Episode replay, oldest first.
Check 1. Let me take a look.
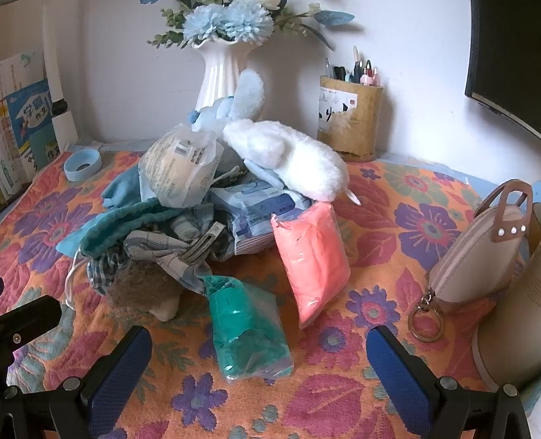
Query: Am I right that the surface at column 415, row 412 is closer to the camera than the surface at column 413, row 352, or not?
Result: yes
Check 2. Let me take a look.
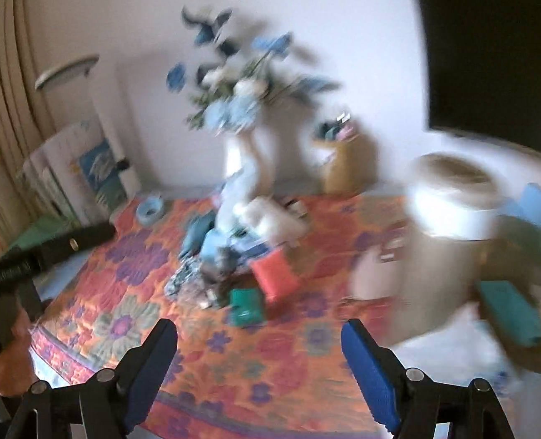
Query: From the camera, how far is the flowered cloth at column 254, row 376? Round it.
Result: 24 cm
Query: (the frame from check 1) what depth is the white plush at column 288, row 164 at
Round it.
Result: 16 cm
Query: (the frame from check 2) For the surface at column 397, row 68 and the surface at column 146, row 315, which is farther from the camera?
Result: the surface at column 397, row 68
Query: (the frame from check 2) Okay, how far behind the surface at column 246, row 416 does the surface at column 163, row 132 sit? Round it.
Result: 40 cm
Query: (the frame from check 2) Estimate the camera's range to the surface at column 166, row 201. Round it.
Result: 61 cm
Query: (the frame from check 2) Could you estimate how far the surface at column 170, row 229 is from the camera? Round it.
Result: 51 cm
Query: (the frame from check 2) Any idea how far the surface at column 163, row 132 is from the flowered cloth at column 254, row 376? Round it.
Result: 60 cm
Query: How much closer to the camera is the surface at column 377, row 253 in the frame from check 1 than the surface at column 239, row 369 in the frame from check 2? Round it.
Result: 4 cm
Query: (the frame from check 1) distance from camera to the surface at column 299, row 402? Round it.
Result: 11 cm
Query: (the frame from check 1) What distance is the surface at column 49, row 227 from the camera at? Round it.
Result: 23 cm
